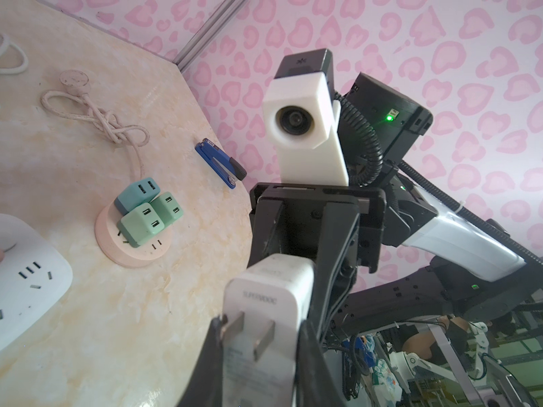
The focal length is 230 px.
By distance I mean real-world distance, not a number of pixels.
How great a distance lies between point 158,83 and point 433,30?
70.4 centimetres

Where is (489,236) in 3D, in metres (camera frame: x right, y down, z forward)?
(0.295, 0.042, 0.326)

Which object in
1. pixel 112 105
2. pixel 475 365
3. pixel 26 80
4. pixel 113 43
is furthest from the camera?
pixel 475 365

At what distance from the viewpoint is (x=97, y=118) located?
1.121 ft

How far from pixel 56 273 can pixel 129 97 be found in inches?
14.81

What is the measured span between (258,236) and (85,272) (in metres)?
0.249

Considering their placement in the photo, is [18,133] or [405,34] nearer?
[18,133]

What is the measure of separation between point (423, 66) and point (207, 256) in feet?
2.264

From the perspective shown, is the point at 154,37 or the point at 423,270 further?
the point at 154,37

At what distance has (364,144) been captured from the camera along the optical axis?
0.171m

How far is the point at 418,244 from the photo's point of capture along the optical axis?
0.289 meters

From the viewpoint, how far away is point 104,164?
1.137 feet

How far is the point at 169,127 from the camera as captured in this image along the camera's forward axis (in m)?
0.535

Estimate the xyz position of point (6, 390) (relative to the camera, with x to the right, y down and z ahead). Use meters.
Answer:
(-0.223, 0.148, 0.179)

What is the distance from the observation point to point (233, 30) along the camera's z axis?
699 mm

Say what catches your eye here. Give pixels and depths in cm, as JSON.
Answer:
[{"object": "prongs", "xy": [265, 340], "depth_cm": 7.7}, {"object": "white power strip", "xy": [44, 282], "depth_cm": 20.6}]

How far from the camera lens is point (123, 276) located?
0.979ft

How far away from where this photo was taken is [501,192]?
0.625 meters
